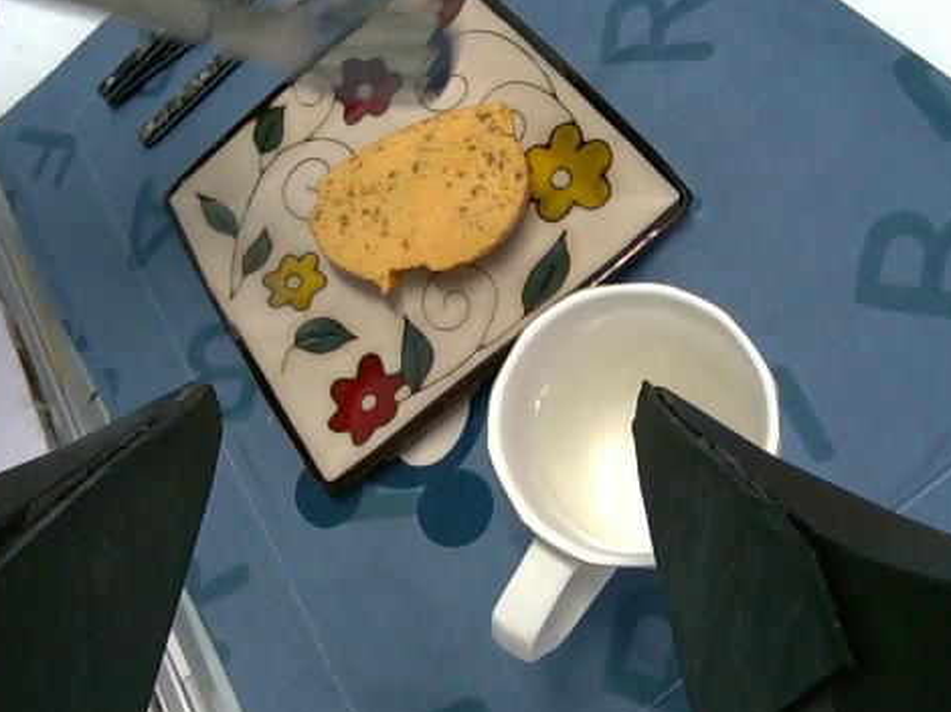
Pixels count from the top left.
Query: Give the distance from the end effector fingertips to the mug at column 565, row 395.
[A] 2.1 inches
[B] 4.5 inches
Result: [B]
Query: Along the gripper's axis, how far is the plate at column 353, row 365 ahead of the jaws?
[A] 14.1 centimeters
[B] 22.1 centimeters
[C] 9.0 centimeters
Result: [A]
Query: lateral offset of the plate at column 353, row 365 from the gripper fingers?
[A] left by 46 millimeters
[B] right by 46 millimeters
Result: [A]
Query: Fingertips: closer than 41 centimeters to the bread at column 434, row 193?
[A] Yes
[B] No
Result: [A]
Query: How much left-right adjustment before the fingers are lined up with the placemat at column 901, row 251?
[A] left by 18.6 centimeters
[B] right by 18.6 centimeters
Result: [B]
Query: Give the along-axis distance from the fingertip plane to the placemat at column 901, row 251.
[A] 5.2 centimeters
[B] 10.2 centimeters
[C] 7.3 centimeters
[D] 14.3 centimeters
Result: [D]
